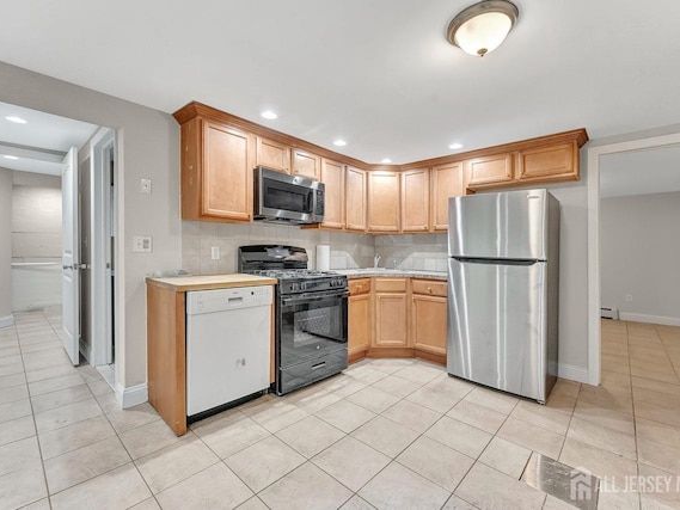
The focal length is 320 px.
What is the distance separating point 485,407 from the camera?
2444 mm

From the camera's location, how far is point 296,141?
10.2 feet

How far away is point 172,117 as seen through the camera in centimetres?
256

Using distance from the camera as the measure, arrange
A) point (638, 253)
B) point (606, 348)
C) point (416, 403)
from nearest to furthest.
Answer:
point (416, 403) < point (606, 348) < point (638, 253)

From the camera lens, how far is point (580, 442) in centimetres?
200

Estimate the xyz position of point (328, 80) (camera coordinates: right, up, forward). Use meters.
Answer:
(-0.08, 1.12, 2.02)

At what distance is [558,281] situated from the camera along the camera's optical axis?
304 centimetres

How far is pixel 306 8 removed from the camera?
1.42 metres

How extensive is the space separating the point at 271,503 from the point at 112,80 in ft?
8.64

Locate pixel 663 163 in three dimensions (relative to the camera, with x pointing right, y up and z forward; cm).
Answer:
(378, 107, 376)

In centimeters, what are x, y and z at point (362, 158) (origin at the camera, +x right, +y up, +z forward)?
(26, 114, 374)

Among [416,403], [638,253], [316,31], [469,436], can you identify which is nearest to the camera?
[316,31]

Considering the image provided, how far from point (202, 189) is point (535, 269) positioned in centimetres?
268

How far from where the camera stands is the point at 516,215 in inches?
102

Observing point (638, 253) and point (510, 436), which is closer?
point (510, 436)

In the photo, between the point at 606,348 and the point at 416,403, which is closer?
the point at 416,403

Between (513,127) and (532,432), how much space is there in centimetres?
237

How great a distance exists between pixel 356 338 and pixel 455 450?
5.13 ft

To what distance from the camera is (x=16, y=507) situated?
142 cm

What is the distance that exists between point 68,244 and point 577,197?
5.10 meters

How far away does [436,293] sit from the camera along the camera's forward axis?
10.7 ft

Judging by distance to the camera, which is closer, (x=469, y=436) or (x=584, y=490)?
(x=584, y=490)

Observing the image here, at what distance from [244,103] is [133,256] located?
4.63 feet
